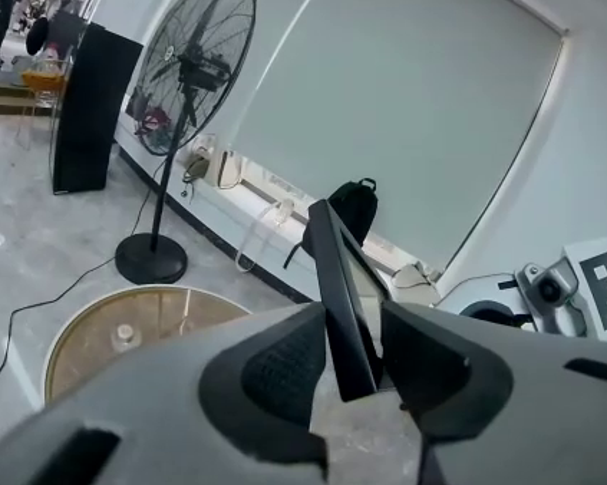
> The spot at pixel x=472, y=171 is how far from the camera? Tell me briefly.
The camera is 96.5 cm from the spot at pixel x=472, y=171.
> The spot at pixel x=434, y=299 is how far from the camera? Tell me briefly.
The camera is 105.8 cm from the spot at pixel x=434, y=299.
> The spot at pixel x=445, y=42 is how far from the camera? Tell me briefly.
The camera is 74.9 cm from the spot at pixel x=445, y=42.
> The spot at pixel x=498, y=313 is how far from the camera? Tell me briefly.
The camera is 12.1 cm from the spot at pixel x=498, y=313.
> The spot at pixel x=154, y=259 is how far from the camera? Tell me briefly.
The camera is 117.3 cm from the spot at pixel x=154, y=259.
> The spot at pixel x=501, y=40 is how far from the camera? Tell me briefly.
The camera is 59.0 cm from the spot at pixel x=501, y=40.
